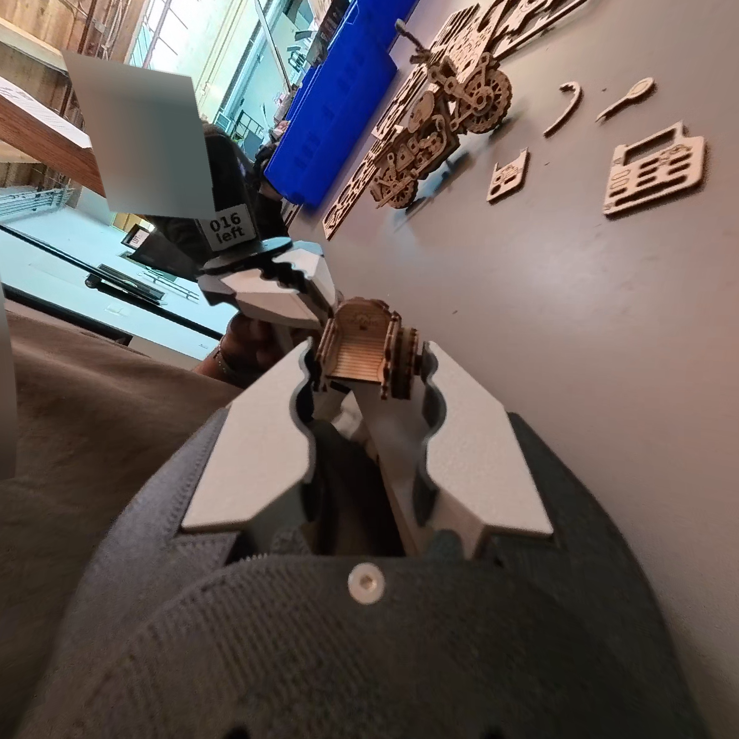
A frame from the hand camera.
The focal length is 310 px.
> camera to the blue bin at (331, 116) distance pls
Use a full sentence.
From where the picture was taken, the blue bin at (331, 116) is about 53.2 cm away.
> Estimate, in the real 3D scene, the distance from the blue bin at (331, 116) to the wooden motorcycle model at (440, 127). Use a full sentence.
The distance from the blue bin at (331, 116) to the wooden motorcycle model at (440, 127) is 41.0 cm.
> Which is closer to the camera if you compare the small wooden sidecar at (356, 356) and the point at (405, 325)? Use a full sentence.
Comparing the small wooden sidecar at (356, 356) with the point at (405, 325), the nearer to the camera is the small wooden sidecar at (356, 356).
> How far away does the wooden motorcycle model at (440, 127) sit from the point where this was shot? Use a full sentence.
Along the camera's viewing axis, the wooden motorcycle model at (440, 127) is 23.2 cm out.
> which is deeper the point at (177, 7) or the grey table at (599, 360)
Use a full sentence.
Out of the point at (177, 7) and the grey table at (599, 360), the one further from the camera is the point at (177, 7).
